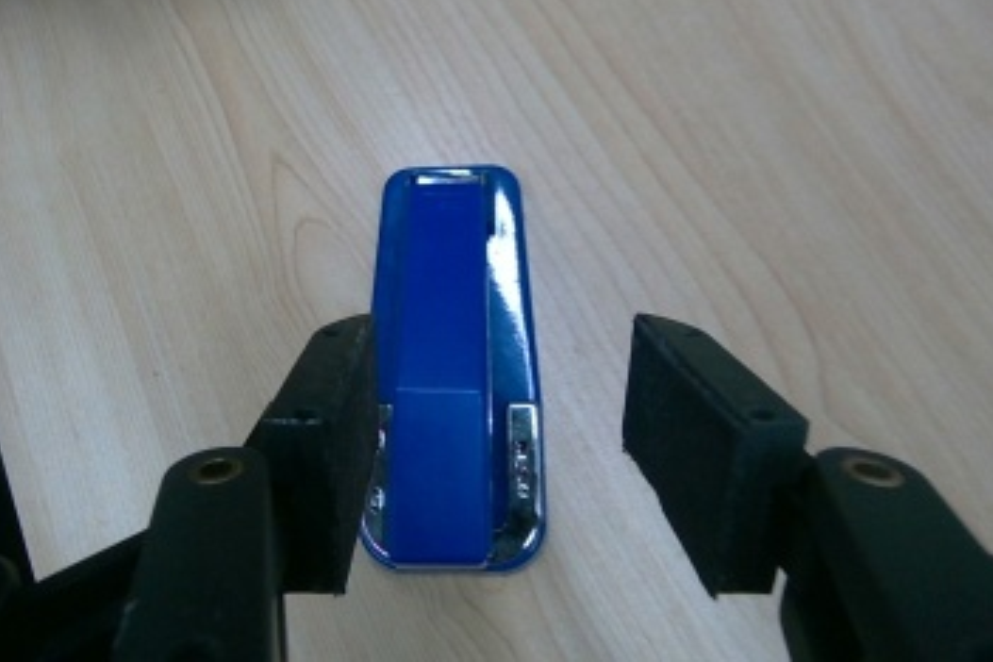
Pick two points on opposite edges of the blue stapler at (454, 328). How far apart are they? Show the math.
Real size ≈ 12.9 cm
Edge pixels: (454, 168), (454, 567)
Apparent size = 567 - 168 = 399 px
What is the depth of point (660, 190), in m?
0.222
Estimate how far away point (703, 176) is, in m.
0.223
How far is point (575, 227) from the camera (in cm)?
22.0
